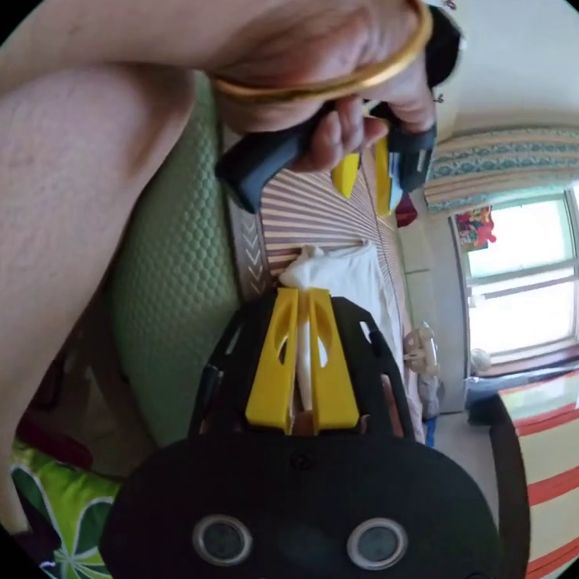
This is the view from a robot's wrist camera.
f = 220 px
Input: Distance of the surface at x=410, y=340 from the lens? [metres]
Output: Approximately 1.453 metres.
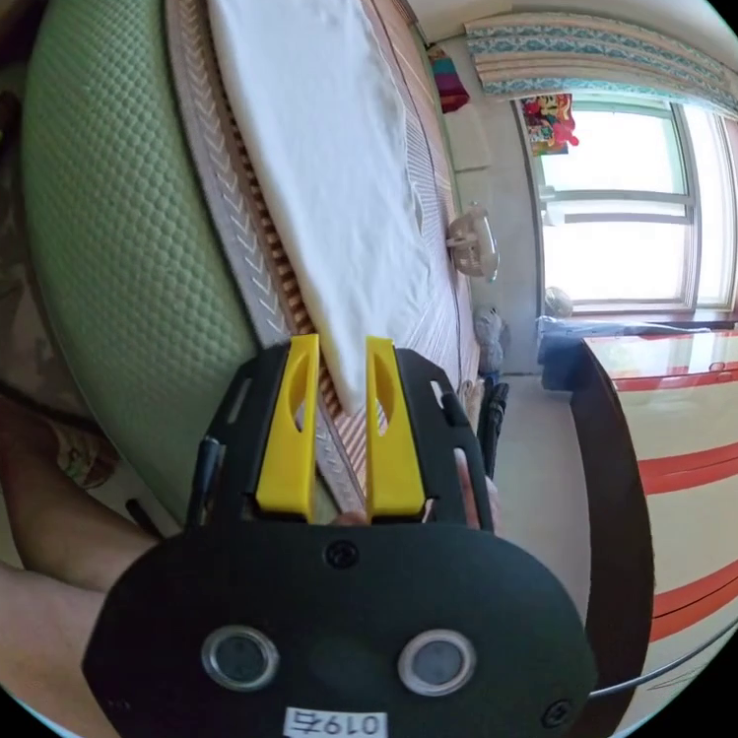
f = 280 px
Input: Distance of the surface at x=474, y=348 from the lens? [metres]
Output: Approximately 2.139 metres.
